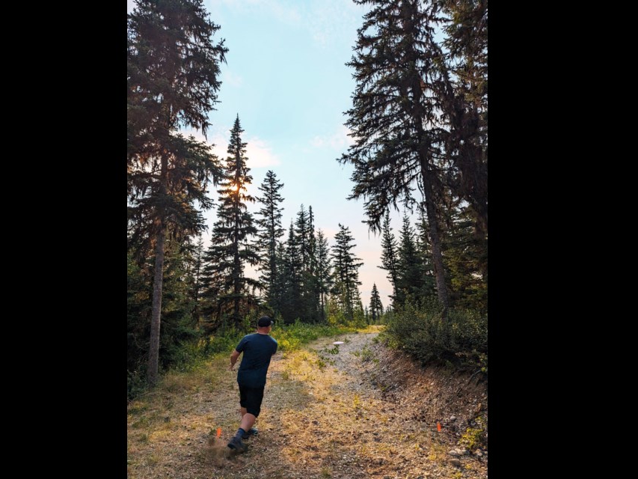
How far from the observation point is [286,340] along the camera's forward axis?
17.6 metres

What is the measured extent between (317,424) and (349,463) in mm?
1648

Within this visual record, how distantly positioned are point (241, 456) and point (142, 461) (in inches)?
68.9

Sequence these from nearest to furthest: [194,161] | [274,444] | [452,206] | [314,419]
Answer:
[274,444]
[314,419]
[194,161]
[452,206]

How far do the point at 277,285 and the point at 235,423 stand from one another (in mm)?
28559

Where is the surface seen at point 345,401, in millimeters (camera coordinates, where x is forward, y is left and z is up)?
(8216, -749, -4549)

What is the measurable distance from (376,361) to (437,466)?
21.1ft

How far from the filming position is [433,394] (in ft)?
24.5

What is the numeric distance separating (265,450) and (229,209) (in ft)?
62.4

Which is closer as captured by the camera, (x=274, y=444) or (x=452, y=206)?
(x=274, y=444)

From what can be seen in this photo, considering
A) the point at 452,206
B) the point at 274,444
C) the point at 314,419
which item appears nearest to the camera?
the point at 274,444

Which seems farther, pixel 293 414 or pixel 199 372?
pixel 199 372

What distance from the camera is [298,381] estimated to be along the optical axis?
10.1 m

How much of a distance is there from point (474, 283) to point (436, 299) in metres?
2.38

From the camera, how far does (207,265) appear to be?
22.7m

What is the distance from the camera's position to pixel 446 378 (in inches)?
303

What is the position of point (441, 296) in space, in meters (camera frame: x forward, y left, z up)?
(11.16, -4.61, -2.13)

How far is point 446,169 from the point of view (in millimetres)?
11929

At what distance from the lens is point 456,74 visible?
29.1ft

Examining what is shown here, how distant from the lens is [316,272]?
42.6 metres

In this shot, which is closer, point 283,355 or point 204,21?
point 204,21

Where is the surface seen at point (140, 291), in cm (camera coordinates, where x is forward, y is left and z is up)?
(1107, 697, -203)

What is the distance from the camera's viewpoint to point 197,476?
4.64 meters
